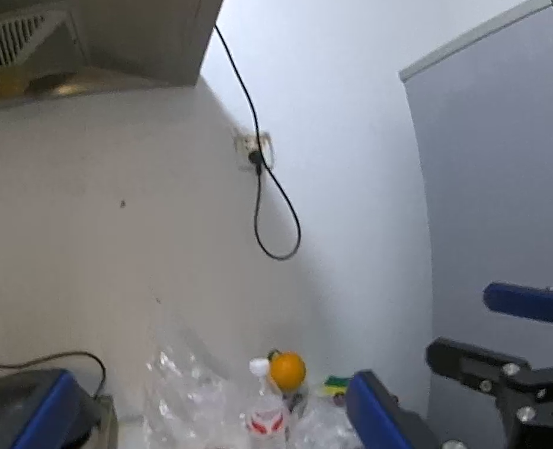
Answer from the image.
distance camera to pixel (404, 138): 1089 mm
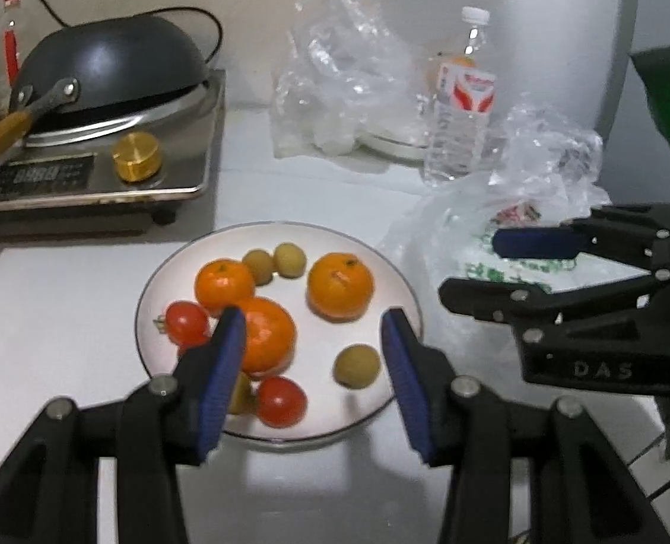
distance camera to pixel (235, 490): 157 mm
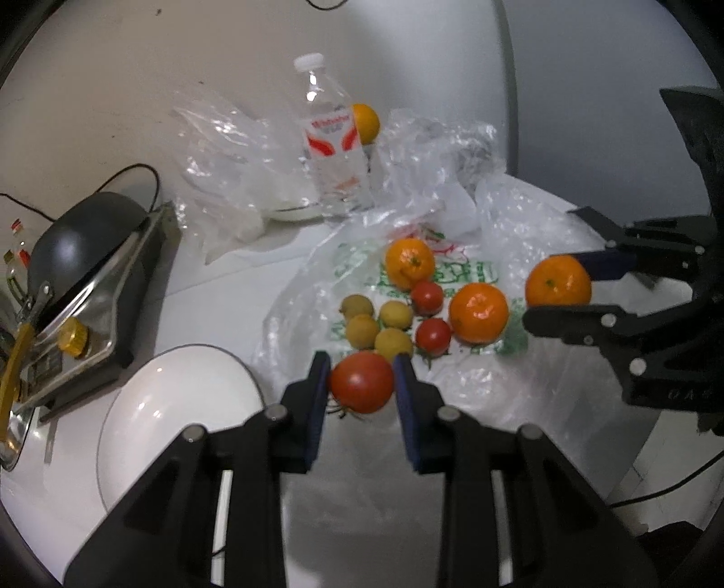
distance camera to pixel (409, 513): 114 mm
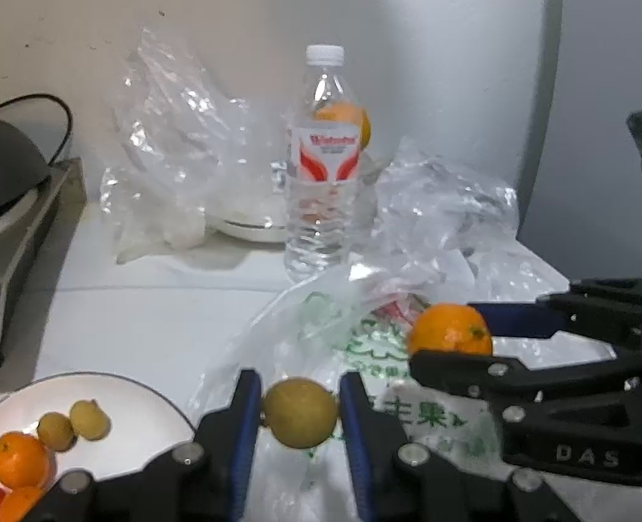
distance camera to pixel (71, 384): 200 mm
